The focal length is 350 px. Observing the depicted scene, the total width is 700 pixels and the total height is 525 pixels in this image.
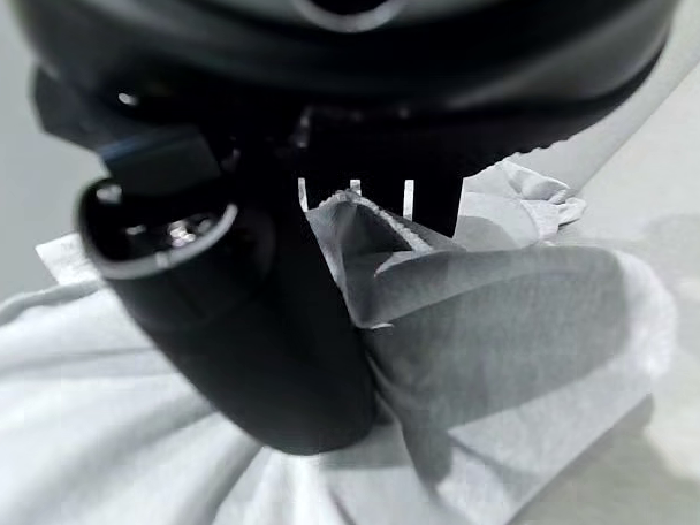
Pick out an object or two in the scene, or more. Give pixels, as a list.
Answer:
- cloth (506,321)

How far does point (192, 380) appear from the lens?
0.07 m

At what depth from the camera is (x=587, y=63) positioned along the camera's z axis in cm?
5.7

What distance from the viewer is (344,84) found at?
0.179 ft

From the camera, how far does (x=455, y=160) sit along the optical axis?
0.08 meters

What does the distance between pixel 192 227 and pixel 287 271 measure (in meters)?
0.02

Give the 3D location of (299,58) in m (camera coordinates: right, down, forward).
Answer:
(-0.007, -0.029, 0.051)

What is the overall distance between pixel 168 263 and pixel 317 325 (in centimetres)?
3.1

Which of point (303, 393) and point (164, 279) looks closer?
point (164, 279)

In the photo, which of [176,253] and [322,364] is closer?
[176,253]

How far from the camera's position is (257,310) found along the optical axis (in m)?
0.06

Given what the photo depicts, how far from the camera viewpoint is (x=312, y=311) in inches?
2.75

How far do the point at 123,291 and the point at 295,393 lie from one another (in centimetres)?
3.9

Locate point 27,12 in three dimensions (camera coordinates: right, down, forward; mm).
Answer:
(-45, -35, 49)

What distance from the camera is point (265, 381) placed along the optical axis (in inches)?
2.78

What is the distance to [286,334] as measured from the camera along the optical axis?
0.220ft

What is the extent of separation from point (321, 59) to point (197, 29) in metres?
0.02
